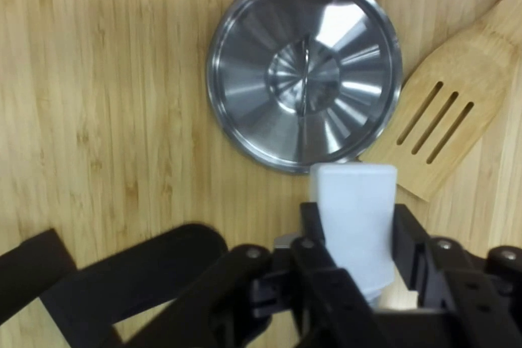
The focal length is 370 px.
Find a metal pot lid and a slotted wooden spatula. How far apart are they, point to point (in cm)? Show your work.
Metal pot lid: pixel (304, 83), depth: about 23.4 cm
Slotted wooden spatula: pixel (457, 107), depth: about 23.3 cm
Difference across the image: about 9.7 cm
Depth difference = 23.4 - 23.3 = 0.1 cm
Straight-line distance = sqrt(difference across the image^2 + depth difference^2) = sqrt(9.7^2 + 0.1^2) = 9.7 cm
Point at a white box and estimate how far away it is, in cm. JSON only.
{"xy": [357, 228], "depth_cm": 15.7}
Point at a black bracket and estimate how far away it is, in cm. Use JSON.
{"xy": [140, 266], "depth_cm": 26.6}
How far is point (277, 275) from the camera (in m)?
0.117
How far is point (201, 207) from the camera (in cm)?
25.8
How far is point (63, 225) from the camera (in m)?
0.264
